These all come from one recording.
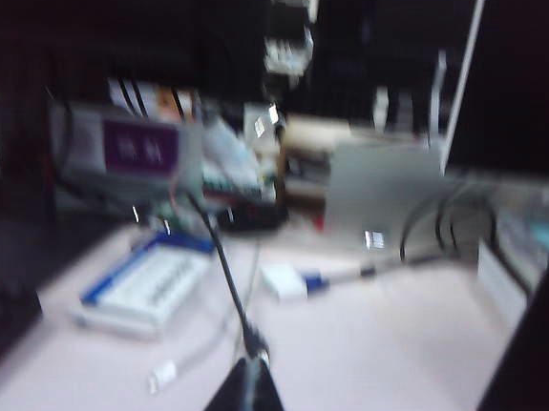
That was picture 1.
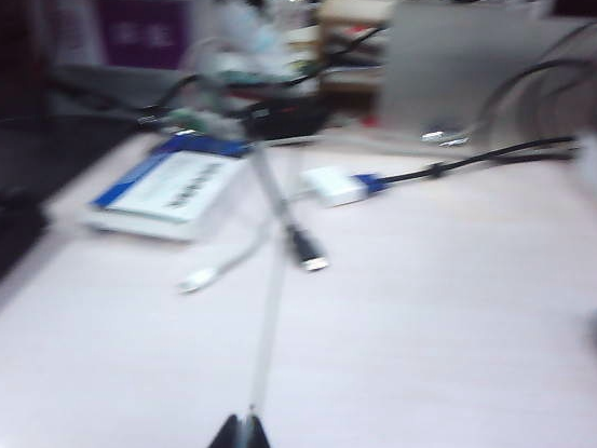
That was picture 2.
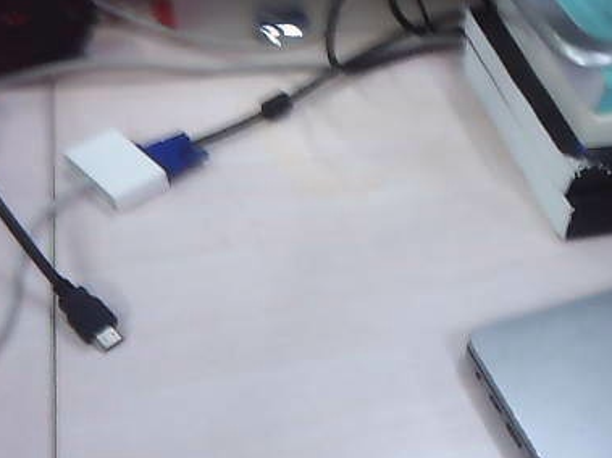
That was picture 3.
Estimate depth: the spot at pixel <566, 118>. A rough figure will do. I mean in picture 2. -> 601 millimetres
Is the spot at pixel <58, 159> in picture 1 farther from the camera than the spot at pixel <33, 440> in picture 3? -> yes
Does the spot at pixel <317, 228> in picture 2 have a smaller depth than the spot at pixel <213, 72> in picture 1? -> yes
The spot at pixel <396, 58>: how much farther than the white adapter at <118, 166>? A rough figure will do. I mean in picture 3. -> 131 millimetres
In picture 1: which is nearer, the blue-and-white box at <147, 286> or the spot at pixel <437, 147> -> the blue-and-white box at <147, 286>
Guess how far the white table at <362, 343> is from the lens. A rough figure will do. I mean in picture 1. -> 468 millimetres
